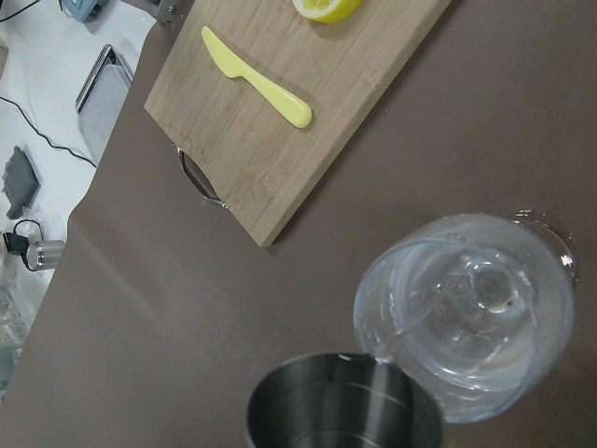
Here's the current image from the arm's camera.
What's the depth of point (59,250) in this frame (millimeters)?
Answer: Around 851 millimeters.
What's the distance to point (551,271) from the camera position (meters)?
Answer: Around 0.172 meters.
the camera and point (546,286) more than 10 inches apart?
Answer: No.
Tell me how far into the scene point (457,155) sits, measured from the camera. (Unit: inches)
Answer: Around 13.0 inches.
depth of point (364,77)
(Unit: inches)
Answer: Around 13.9 inches.
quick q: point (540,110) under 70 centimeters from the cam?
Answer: Yes.
